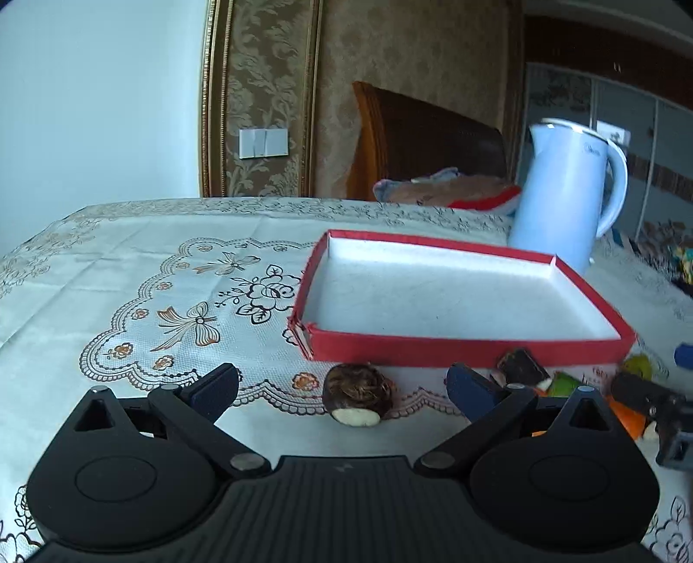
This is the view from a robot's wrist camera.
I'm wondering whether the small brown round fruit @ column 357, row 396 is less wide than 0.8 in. No
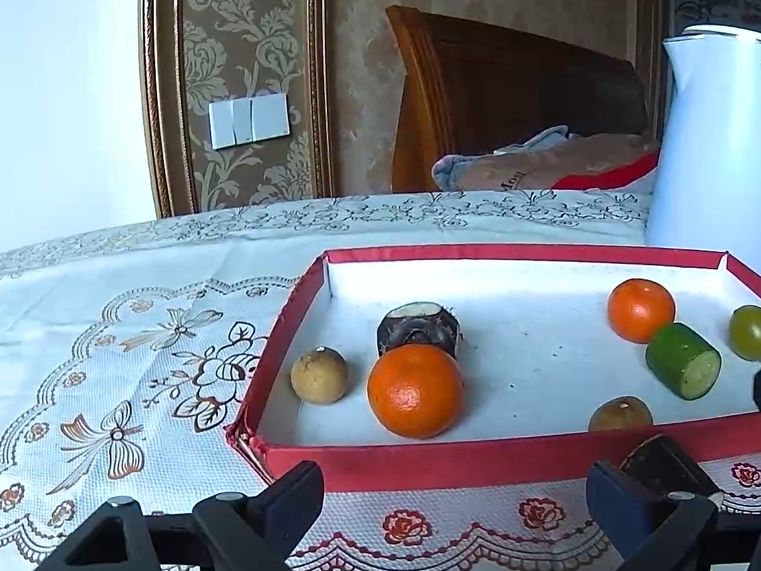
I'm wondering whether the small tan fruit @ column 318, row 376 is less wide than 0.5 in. No
